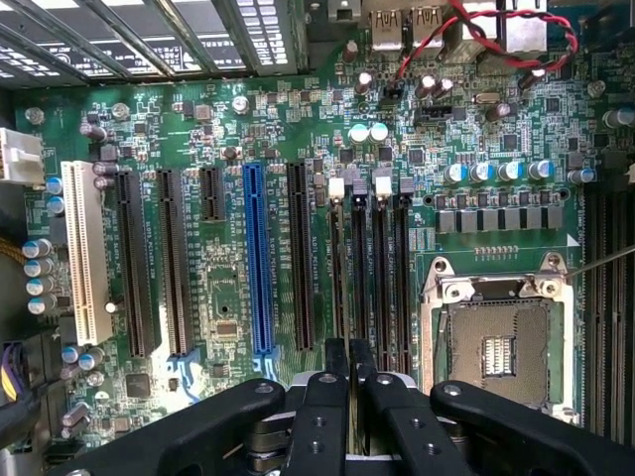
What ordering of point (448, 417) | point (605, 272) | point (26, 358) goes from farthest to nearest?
point (605, 272), point (26, 358), point (448, 417)

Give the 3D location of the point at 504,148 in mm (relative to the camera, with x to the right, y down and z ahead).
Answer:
(91, -46, 188)

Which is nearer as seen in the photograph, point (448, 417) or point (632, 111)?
point (448, 417)

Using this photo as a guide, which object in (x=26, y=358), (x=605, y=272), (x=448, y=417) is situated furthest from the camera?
(x=605, y=272)

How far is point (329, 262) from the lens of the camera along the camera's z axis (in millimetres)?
193

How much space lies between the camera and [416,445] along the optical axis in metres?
0.08

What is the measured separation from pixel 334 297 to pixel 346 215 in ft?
0.13

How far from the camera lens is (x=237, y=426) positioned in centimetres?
9.2

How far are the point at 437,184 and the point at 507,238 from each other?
0.04 m

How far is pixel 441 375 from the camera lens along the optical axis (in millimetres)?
196

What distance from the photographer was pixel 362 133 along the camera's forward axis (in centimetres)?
18.1

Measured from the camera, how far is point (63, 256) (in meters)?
0.19

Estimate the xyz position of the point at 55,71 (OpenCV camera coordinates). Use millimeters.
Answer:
(-116, -76, 171)

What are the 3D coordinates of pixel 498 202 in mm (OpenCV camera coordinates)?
(89, -19, 190)

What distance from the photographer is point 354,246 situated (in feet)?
0.62

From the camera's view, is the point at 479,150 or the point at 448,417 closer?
the point at 448,417

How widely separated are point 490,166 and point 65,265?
214mm

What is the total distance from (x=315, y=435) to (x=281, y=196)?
0.420 feet

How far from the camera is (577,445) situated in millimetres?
77

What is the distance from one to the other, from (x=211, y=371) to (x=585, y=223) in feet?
0.66

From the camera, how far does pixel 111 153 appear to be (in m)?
0.19

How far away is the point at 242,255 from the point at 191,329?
0.150ft
